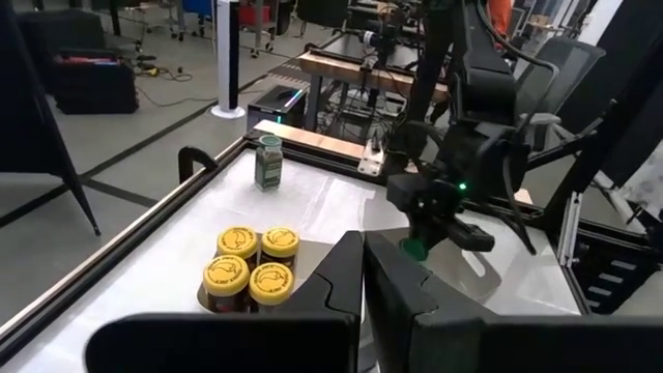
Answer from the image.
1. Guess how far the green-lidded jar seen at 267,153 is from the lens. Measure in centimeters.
65.4 centimeters
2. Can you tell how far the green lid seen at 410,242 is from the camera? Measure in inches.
18.7 inches
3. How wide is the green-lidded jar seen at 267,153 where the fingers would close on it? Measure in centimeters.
5.1 centimeters
